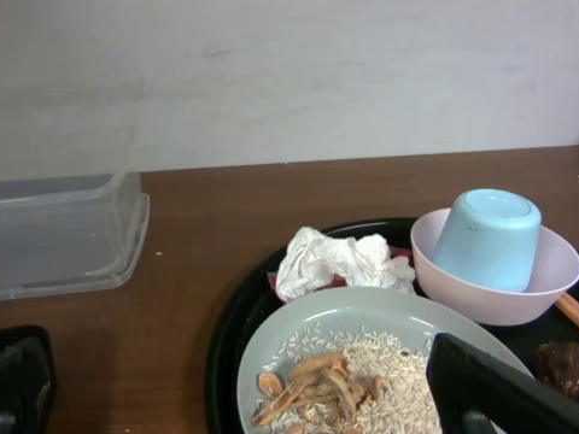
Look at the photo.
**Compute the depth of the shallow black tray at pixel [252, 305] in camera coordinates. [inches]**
~13.5 in

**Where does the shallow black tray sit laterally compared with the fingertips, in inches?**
0.4 in to the right

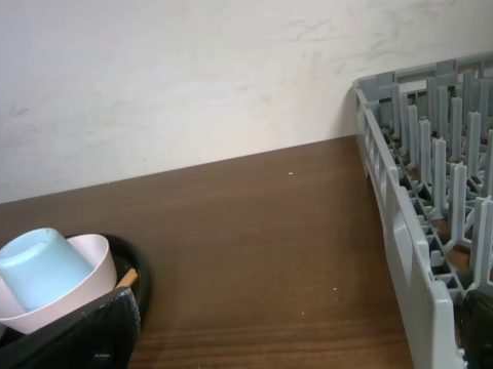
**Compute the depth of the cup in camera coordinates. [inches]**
~12.8 in

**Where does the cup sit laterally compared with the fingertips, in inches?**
9.8 in to the left

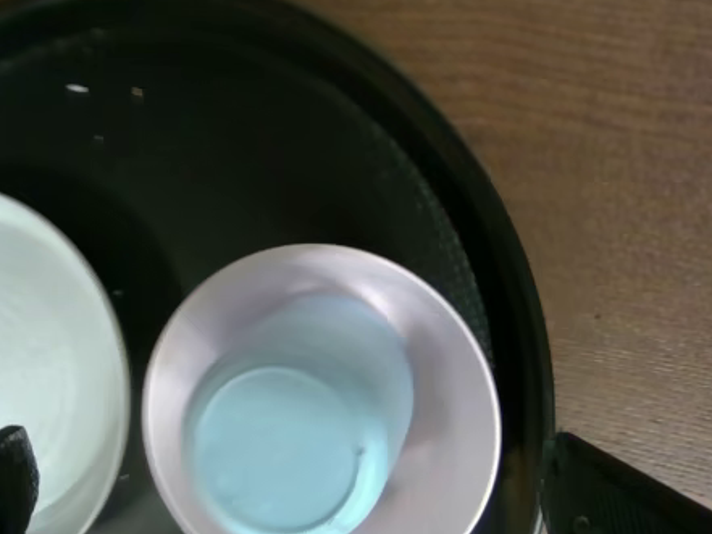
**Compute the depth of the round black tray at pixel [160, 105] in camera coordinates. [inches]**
~9.4 in

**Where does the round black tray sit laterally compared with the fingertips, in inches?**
2.2 in to the left

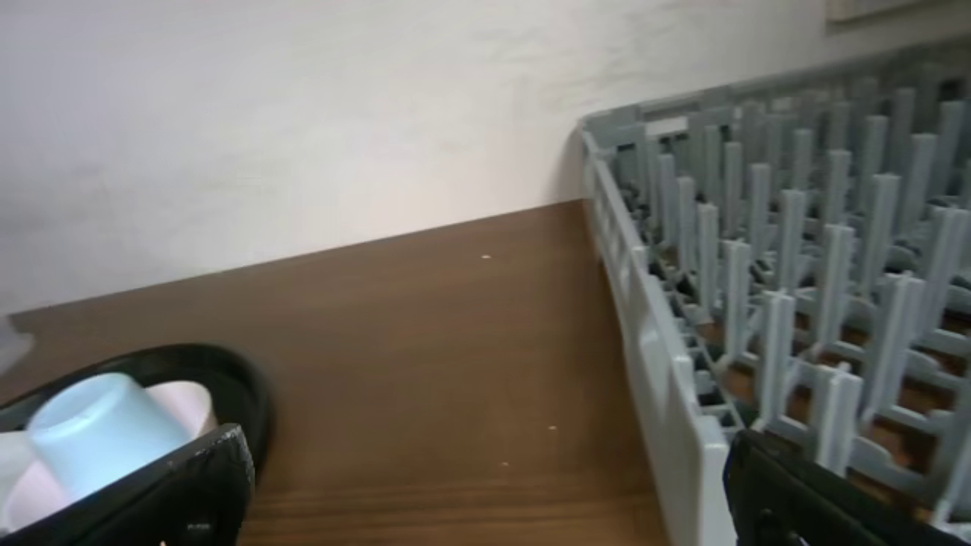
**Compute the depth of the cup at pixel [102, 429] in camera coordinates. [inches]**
~11.2 in

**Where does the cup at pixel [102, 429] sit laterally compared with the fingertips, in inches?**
8.7 in to the left

